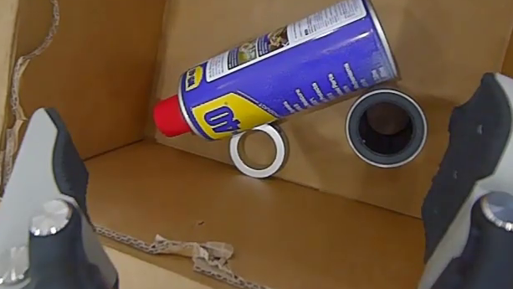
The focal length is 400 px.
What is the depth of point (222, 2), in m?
0.36
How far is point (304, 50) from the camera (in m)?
0.27
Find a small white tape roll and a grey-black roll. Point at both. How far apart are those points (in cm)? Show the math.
Small white tape roll: pixel (259, 152), depth ≈ 35.6 cm
Grey-black roll: pixel (384, 126), depth ≈ 28.3 cm
Offset in the image plane ≈ 9.5 cm
Depth offset = 35.6 - 28.3 = 7.3 cm
Total distance = √(offset in the image plane² + depth offset²) = √(9.5² + 7.3²) = 12.0 cm
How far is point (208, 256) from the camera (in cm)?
22.2
